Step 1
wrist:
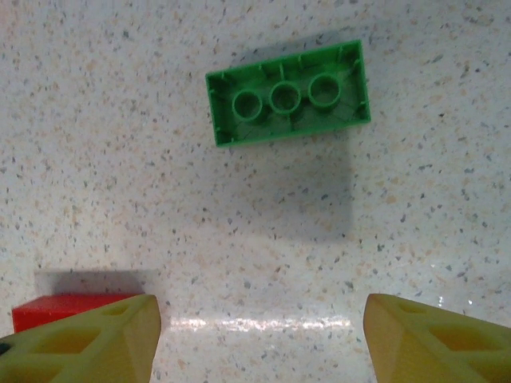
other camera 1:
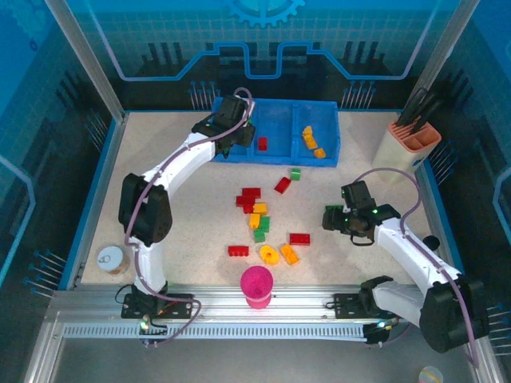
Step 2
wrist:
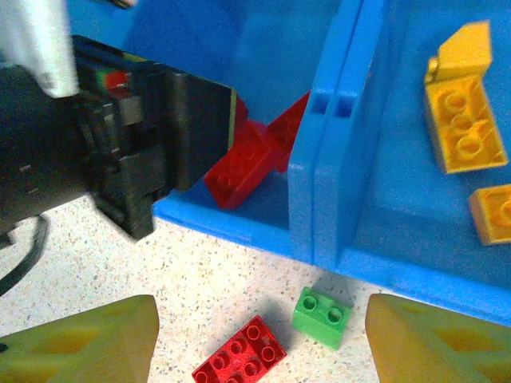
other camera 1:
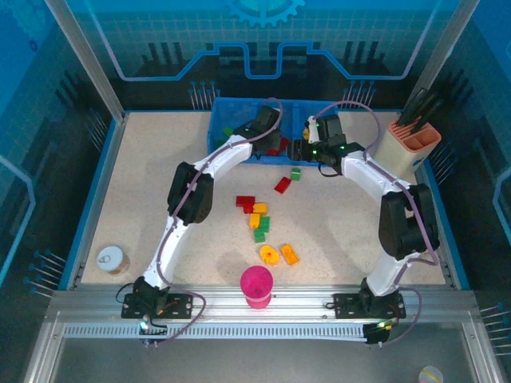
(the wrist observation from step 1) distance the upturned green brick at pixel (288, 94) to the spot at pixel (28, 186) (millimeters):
159
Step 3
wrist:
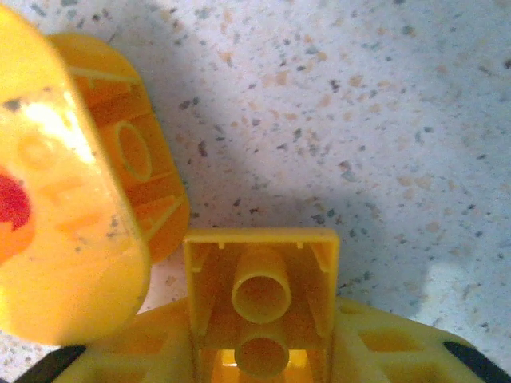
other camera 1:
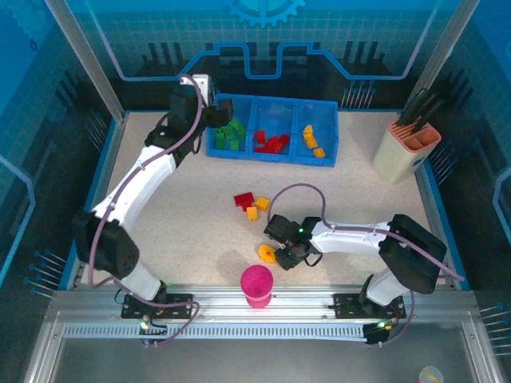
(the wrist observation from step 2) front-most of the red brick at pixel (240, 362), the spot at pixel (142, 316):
spot at pixel (142, 316)
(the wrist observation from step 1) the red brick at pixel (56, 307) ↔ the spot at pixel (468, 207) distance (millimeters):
204
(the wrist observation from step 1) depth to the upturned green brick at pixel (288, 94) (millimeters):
141
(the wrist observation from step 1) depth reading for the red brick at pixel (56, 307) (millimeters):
159
